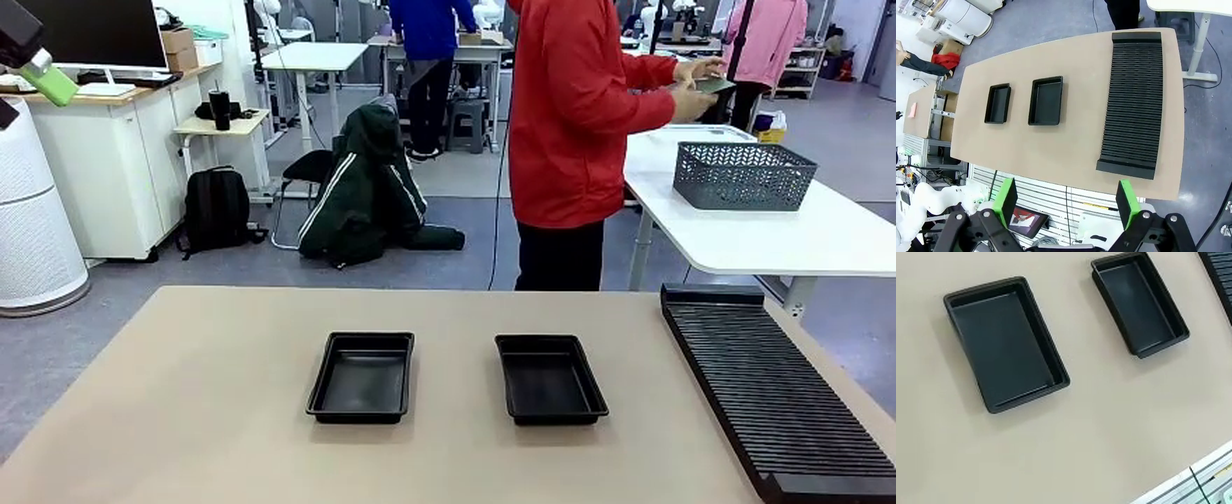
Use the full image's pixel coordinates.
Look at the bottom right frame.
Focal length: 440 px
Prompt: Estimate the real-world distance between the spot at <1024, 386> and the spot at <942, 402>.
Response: 128 mm

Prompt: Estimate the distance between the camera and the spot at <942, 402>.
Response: 602 mm

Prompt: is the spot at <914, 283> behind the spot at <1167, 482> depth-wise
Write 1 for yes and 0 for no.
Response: 0

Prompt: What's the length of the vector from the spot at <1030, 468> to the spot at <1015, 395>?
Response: 111 mm

